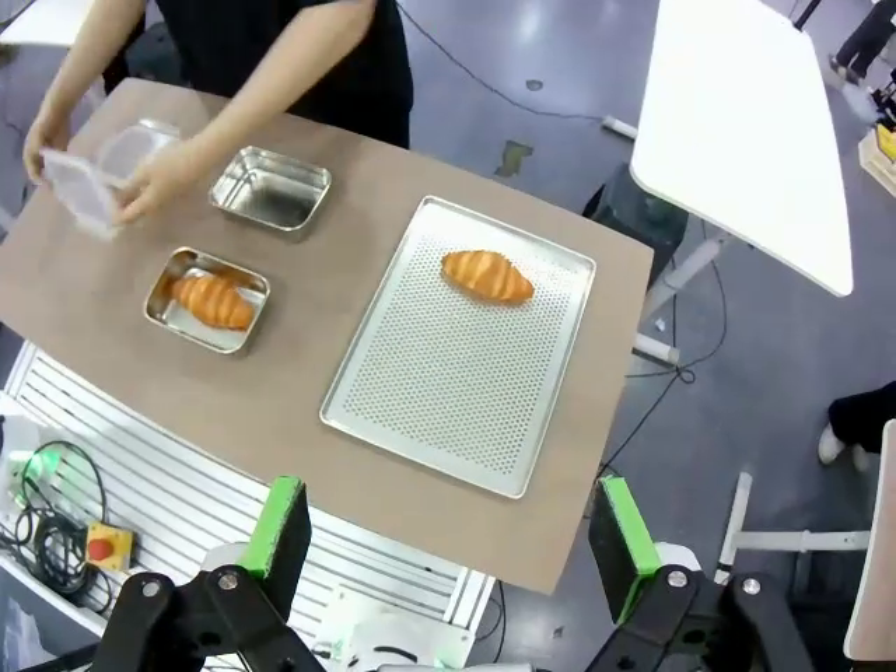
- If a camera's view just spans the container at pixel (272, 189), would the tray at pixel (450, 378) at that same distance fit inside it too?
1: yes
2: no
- 2
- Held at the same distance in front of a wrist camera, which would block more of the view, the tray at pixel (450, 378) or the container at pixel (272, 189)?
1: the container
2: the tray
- 2
